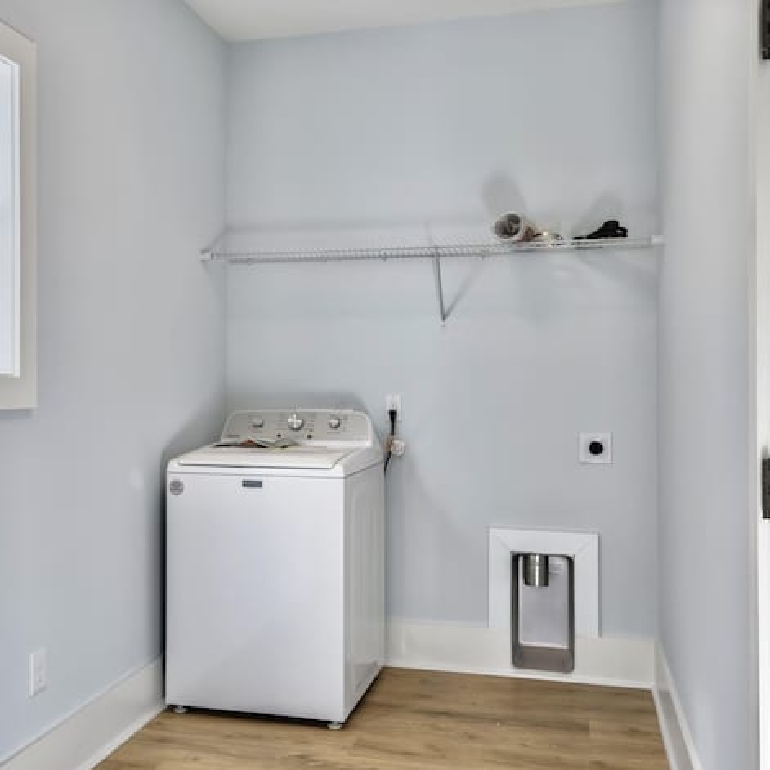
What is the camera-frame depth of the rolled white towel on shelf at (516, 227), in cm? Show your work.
Opposite edges: (493, 234), (539, 231)
Physical size across the view ≈ 16.5 cm
Size in pixels = √((539 - 493)² + (234 - 231)²) = 46 px
Focal length ≈ 820 px
Distance = focal length · physical size / size in pixels = 820 · 16.5 / 46 = 294.1 cm
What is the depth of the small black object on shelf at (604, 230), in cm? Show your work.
Opposite edges: (574, 237), (628, 234)
Physical size across the view ≈ 19.1 cm
Size in pixels = √((628 - 574)² + (237 - 234)²) = 54 px
Distance = focal length · physical size / size in pixels = 820 · 19.1 / 54 = 290.0 cm
